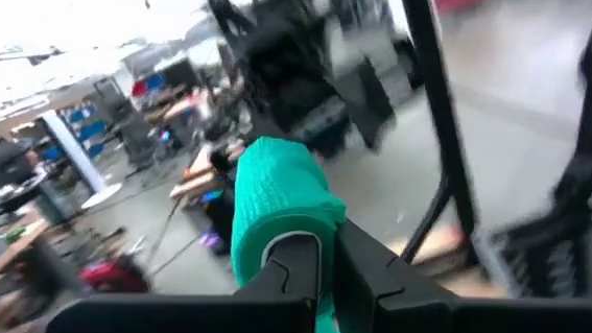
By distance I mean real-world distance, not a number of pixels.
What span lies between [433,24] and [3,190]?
152.86 inches

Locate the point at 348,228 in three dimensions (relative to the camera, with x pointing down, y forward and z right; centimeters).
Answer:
(1.7, 9.2, 1.4)

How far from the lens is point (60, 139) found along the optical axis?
8.865 ft

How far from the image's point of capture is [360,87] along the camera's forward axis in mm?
264

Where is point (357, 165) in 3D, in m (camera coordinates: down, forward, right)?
(-0.008, 3.171, 0.573)

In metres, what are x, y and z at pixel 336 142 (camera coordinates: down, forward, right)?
(-0.020, 0.290, 0.035)

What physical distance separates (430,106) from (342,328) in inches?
23.31

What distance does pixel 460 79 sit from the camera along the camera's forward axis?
3834 mm

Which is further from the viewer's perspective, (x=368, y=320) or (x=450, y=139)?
(x=450, y=139)

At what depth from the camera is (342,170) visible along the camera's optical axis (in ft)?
10.454

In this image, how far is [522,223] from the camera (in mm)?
788

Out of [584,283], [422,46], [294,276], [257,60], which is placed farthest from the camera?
[584,283]

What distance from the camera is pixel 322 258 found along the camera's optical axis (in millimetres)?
89

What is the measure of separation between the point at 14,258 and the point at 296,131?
1853 millimetres

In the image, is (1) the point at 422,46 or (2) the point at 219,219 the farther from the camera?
(2) the point at 219,219

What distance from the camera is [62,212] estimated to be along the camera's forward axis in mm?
3255

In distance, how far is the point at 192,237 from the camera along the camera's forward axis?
2885 mm

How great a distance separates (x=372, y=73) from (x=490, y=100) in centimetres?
342.5

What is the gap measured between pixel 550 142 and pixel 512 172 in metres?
0.397

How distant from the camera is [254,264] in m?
0.089

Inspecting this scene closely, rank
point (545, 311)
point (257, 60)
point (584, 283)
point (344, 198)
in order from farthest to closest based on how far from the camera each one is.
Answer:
1. point (344, 198)
2. point (584, 283)
3. point (257, 60)
4. point (545, 311)

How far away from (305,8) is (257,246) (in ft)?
0.896

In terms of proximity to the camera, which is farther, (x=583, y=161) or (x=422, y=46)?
(x=583, y=161)
